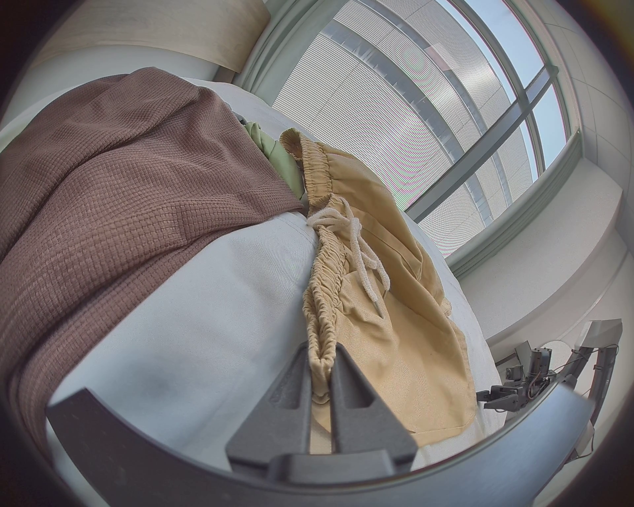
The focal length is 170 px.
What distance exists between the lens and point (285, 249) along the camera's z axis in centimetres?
11.1

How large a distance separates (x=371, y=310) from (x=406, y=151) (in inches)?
52.84

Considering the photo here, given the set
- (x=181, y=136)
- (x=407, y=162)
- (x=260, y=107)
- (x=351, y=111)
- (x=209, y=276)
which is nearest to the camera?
(x=209, y=276)

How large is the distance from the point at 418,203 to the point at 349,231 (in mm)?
1484

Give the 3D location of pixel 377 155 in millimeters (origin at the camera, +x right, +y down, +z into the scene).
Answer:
(426, -693, 1063)

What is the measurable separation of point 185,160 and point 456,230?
1.941 metres

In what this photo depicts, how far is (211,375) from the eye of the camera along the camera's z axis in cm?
4.8

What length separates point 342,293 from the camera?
11.6 cm

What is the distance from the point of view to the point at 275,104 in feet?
2.666

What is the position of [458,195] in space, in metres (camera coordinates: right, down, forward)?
(1.194, -0.492, 1.150)

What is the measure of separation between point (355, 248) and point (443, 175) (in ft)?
5.174

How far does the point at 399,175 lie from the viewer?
1164 mm

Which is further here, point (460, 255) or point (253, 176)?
point (460, 255)

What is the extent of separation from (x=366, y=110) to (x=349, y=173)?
3.622ft

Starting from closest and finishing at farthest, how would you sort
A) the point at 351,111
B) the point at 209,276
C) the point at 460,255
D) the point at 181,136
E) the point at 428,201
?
1. the point at 209,276
2. the point at 181,136
3. the point at 351,111
4. the point at 428,201
5. the point at 460,255

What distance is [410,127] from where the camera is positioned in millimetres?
913

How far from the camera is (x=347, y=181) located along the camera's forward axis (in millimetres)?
168

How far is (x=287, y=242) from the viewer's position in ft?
0.384

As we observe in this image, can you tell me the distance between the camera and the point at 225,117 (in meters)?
0.120

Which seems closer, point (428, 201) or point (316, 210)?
point (316, 210)

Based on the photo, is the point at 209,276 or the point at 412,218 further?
the point at 412,218

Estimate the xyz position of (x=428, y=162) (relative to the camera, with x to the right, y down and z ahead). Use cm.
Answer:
(86.1, -70.6, 108.6)

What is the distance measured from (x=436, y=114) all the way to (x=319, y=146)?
1353 mm
